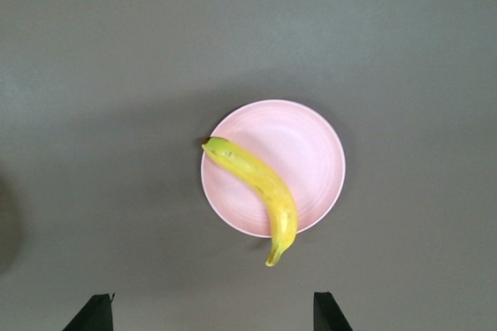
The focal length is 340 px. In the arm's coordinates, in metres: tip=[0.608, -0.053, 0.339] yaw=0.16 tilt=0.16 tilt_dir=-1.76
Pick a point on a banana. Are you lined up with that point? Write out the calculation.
Banana: at (232, 157)
Spot straight below the gripper: (237, 160)
Gap right in the image ≈ -0.006 m
Gap up in the image ≈ 0.004 m
Image right, in the arm's axes = (cos(yaw), sin(yaw)) = (cos(0.16), sin(0.16)) = (0.987, 0.159)
Image up, in the arm's axes = (-sin(yaw), cos(yaw)) = (-0.159, 0.987)
Move = gap right · image right + gap up · image up = -0.006 · (0.987, 0.159) + 0.004 · (-0.159, 0.987) = (-0.007, 0.003) m
Target = tip + move = (0.608, -0.053) + (-0.007, 0.003) = (0.601, -0.050) m
Length of the move = √((-0.007)² + 0.003²) = 0.008 m
Lined up (within 0.02 m)? 0.008 < 0.02, so yes
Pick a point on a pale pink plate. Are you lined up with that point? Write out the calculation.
Pale pink plate: at (281, 131)
Spot straight below the gripper: (237, 160)
Gap right in the image ≈ 0.060 m
Gap up in the image ≈ 0.032 m
Image right, in the arm's axes = (cos(yaw), sin(yaw)) = (cos(0.16), sin(0.16)) = (0.987, 0.159)
Image up, in the arm's axes = (-sin(yaw), cos(yaw)) = (-0.159, 0.987)
Move = gap right · image right + gap up · image up = 0.060 · (0.987, 0.159) + 0.032 · (-0.159, 0.987) = (0.054, 0.041) m
Target = tip + move = (0.608, -0.053) + (0.054, 0.041) = (0.662, -0.012) m
Length of the move = √(0.054² + 0.041²) = 0.068 m
Lined up (within 0.02 m)? 0.068 ≥ 0.02, so no
